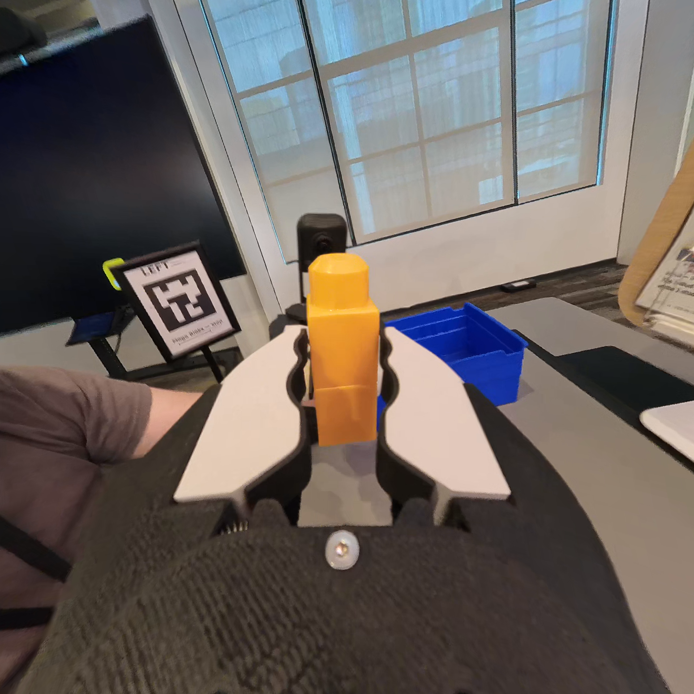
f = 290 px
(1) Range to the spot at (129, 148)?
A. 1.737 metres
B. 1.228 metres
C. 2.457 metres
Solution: B
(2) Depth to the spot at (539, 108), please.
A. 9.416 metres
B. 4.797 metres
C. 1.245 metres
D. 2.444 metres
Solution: D
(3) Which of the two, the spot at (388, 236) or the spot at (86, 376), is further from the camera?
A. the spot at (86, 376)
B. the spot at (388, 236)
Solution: B
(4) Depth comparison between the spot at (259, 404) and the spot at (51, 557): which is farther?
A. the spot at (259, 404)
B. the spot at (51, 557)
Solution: B
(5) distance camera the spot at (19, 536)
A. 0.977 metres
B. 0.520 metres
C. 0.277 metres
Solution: C
